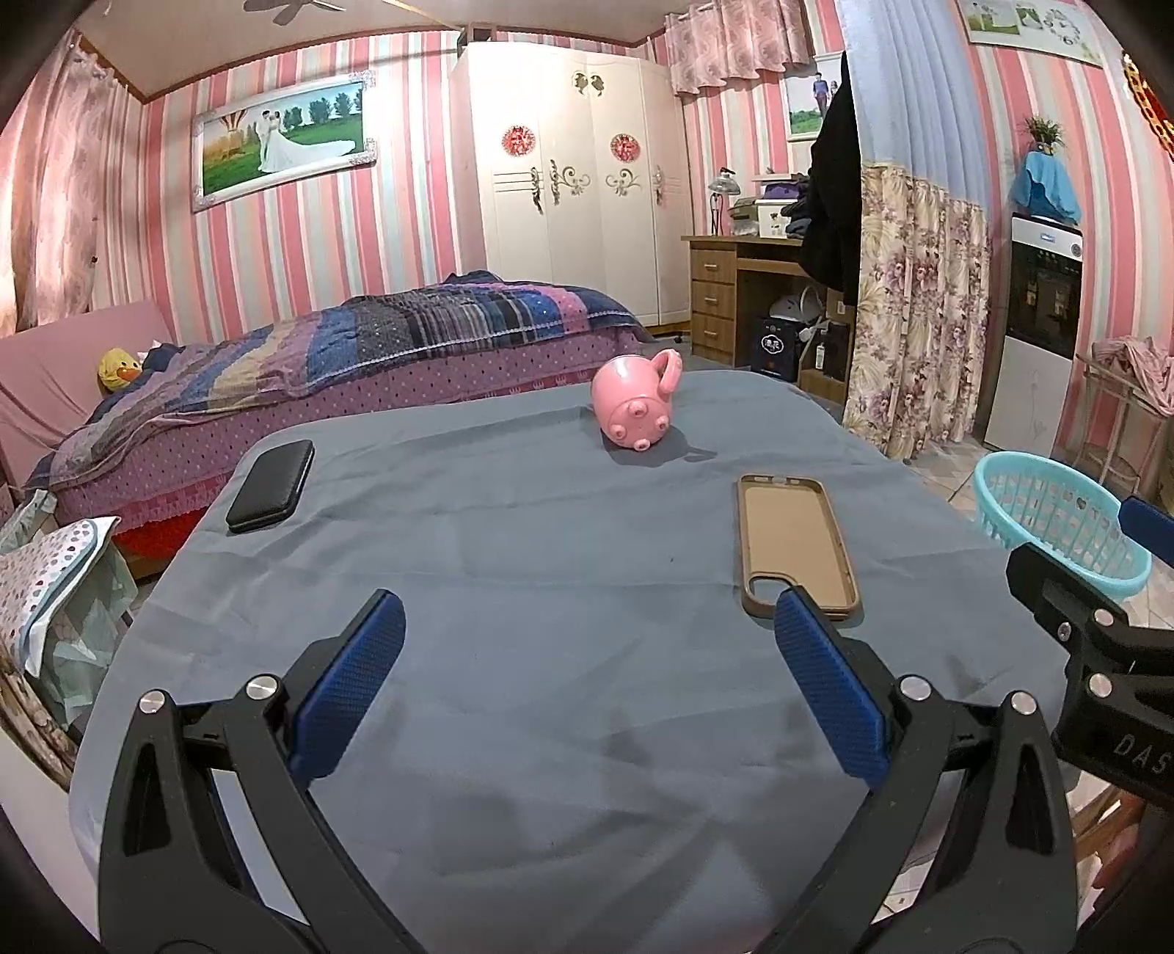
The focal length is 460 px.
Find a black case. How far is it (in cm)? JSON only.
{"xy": [270, 485], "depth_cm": 38.6}
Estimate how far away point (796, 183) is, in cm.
188.5
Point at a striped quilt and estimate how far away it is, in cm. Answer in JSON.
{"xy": [412, 331], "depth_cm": 117.3}
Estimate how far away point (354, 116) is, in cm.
204.8
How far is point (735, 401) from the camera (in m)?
0.516
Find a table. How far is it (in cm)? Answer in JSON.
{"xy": [514, 573], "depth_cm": 28.7}
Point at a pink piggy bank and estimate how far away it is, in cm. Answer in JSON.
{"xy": [635, 401], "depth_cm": 40.7}
